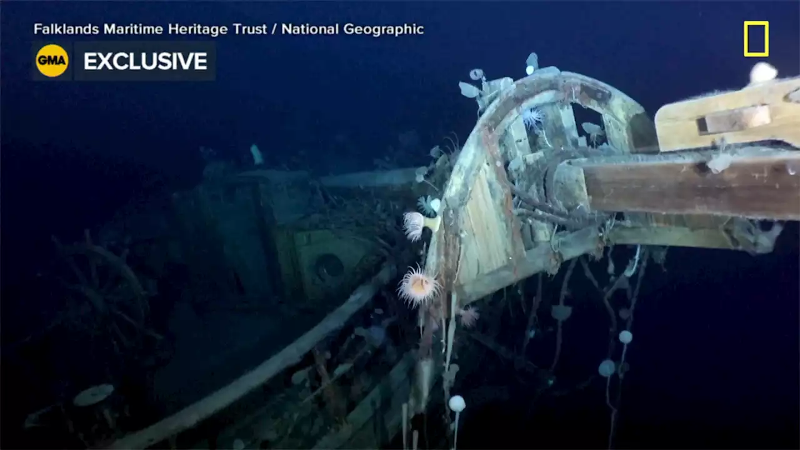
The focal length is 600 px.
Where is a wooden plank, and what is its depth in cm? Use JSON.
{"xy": [259, 372], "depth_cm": 478.0}
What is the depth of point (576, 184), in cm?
407.5
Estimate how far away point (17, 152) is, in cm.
519.8
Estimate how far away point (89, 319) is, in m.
6.642
